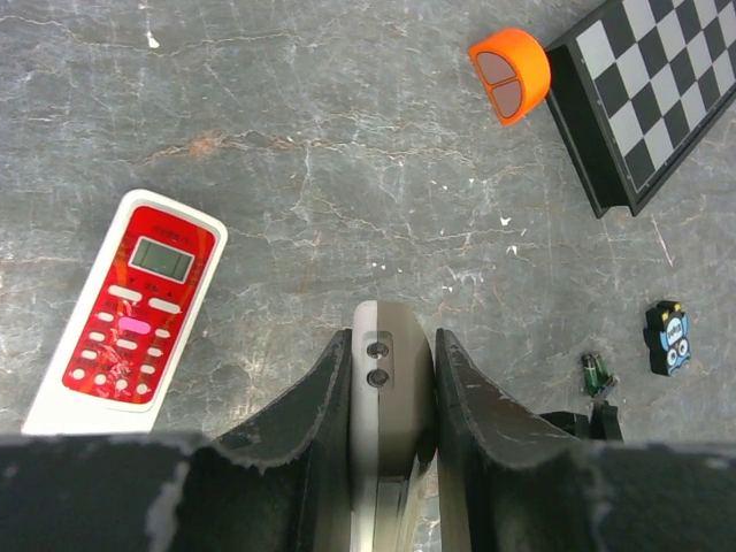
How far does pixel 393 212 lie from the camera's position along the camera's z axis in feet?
1.12

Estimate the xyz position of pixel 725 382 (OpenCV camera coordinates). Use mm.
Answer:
(448, 134, 587)

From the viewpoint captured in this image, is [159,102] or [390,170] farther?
[390,170]

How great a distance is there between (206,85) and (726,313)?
2.066 ft

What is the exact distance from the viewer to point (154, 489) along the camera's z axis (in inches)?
1.33

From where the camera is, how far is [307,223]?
1.023 ft

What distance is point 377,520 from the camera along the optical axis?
0.11 meters

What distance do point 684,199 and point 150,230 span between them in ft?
1.74

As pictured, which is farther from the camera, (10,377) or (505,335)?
(505,335)

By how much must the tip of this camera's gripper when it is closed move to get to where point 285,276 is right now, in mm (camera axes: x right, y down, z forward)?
(-58, -19, 158)

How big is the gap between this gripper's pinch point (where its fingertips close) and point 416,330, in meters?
0.02

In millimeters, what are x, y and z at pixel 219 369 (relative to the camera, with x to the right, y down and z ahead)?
(-85, 54, 290)

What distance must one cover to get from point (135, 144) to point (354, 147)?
12.7 cm

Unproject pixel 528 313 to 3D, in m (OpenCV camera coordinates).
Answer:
(0.135, 0.032, 0.410)

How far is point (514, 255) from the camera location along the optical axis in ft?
1.31

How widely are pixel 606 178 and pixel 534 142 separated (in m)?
0.07

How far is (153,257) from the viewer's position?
25.6cm

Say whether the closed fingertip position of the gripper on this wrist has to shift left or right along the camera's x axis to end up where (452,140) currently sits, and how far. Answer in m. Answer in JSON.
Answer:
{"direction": "right", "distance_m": 0.054}

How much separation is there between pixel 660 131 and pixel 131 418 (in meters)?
0.46

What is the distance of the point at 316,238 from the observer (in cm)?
31.5

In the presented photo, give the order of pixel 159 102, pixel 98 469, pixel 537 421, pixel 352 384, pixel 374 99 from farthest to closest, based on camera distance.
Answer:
pixel 374 99 > pixel 159 102 > pixel 352 384 > pixel 537 421 > pixel 98 469

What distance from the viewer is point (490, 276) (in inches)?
15.22

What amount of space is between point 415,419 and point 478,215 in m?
0.29

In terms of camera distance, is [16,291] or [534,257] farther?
[534,257]

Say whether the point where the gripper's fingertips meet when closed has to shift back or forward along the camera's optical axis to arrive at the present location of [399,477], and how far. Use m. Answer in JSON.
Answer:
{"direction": "back", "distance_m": 0.040}

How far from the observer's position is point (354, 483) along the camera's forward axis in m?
0.11

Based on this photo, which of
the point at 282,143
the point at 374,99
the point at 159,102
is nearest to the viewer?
the point at 159,102
